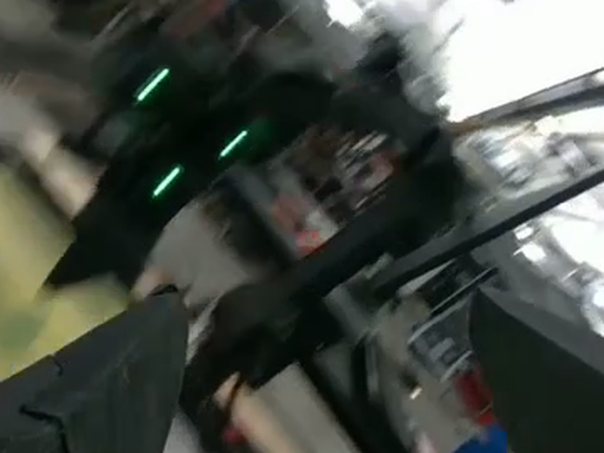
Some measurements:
The actual distance between pixel (584, 49) and pixel (239, 393) is close to 3.406 metres.
The actual distance between pixel (131, 232) and pixel (136, 32) is close to 0.139 metres.
The actual distance between pixel (64, 56) and pixel (338, 306) is close to 3.287 metres.
Depth-wise, of pixel (338, 306) and pixel (128, 235), the nearer is pixel (128, 235).
Pixel (131, 232) lies at roughly 0.388 metres from the camera.
